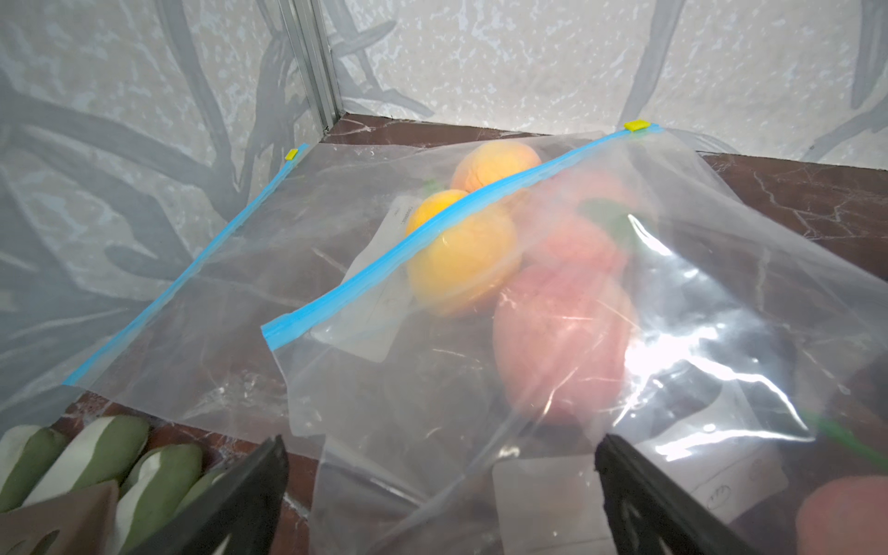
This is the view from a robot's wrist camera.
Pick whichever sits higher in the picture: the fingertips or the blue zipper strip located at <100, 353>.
the blue zipper strip located at <100, 353>
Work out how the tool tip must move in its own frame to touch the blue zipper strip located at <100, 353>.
left: 22.4 centimeters / down: 4.6 centimeters / forward: 9.8 centimeters
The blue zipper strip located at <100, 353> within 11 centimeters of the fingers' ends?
nope
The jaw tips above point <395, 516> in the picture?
yep
